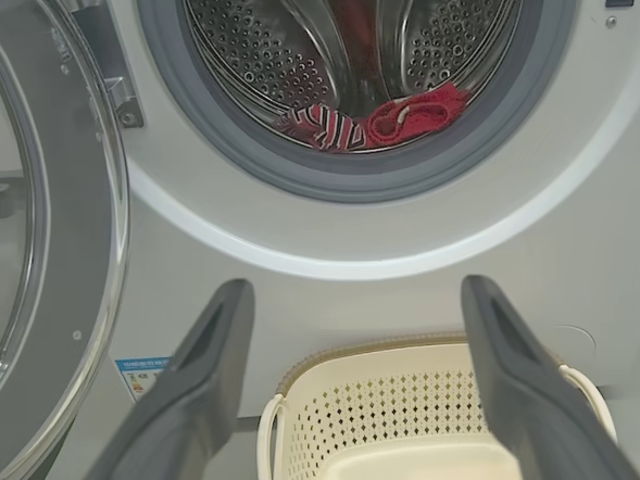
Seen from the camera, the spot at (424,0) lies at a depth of 62.8 centimetres.
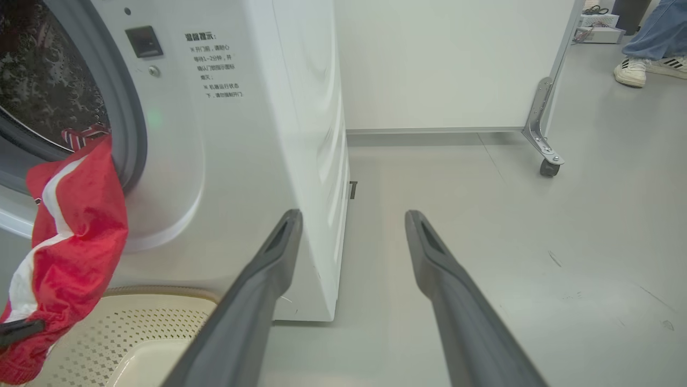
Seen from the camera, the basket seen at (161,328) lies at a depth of 44.2 centimetres.
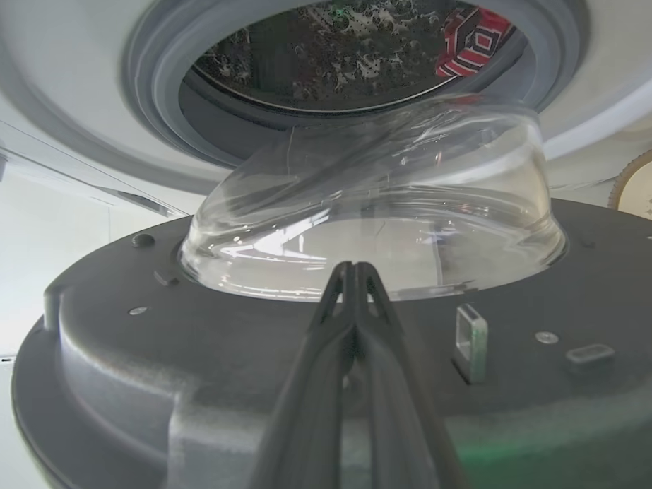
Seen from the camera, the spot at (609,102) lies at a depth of 25.4 centimetres.
